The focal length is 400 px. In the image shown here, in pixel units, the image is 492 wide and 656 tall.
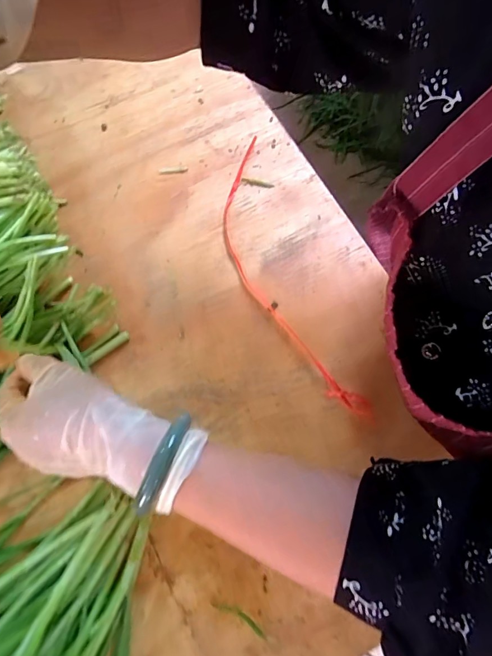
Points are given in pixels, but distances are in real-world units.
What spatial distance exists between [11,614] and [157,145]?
0.43 metres

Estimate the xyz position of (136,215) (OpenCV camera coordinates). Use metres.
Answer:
(-0.112, -0.115, 0.412)

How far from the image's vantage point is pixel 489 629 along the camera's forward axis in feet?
0.56

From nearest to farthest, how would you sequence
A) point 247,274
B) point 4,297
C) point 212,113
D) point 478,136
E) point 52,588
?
point 478,136 < point 52,588 < point 4,297 < point 247,274 < point 212,113

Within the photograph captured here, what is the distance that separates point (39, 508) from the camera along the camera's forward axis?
326 mm

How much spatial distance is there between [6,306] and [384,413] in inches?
13.25

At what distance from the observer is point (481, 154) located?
7.52 inches

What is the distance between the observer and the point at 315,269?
39.4 centimetres

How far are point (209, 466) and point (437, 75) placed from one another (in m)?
0.24

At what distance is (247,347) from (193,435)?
14.1cm

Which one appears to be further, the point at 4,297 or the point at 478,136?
the point at 4,297

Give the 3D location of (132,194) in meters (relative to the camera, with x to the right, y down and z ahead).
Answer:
(-0.118, -0.139, 0.418)

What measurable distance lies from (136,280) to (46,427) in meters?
0.18

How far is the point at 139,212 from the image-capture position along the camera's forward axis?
0.41 m

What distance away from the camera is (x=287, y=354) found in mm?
371

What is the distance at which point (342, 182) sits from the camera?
106.3cm

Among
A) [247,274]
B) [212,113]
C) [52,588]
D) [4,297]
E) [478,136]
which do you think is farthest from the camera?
[212,113]

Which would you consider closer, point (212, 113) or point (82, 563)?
point (82, 563)

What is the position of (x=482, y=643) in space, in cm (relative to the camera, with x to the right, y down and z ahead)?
(10.2, 13.6, 17.0)

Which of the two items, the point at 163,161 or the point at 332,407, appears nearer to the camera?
the point at 332,407

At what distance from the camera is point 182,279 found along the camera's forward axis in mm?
387

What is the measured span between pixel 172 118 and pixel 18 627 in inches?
18.49

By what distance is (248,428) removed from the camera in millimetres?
349
